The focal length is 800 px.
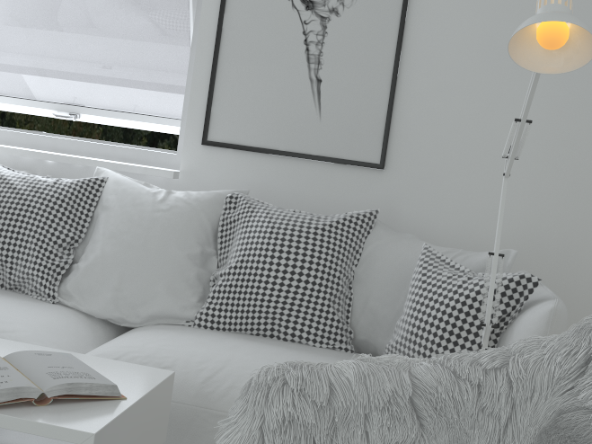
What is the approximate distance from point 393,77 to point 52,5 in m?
1.60

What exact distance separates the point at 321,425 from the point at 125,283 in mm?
1396

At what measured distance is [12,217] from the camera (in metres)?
2.71

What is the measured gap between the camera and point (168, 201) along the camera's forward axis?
2.72 meters

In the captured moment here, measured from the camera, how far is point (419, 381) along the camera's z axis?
4.54ft

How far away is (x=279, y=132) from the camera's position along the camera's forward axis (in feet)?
10.1

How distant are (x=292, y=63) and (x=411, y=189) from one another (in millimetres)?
664

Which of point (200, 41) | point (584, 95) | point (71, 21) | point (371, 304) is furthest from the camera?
point (71, 21)

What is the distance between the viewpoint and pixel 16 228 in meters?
2.69

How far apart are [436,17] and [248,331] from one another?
1374 mm

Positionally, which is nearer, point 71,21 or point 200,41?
point 200,41

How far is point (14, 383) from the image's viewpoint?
4.75 ft

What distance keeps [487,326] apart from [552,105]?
149 centimetres

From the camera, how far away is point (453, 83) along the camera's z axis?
2968 millimetres

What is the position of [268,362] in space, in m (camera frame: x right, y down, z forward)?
(-0.08, 0.39, 2.22)

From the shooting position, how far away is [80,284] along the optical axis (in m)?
2.61

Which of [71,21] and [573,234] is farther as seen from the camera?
[71,21]

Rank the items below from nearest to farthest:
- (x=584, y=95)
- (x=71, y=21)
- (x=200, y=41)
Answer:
1. (x=584, y=95)
2. (x=200, y=41)
3. (x=71, y=21)

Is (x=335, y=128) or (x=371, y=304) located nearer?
(x=371, y=304)

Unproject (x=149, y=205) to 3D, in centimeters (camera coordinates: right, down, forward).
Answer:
(-50, -6, 271)

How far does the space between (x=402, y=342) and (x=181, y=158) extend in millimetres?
1298

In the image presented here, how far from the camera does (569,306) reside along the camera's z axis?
2947 mm

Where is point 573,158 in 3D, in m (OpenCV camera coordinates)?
(1.01, -0.23, 2.92)
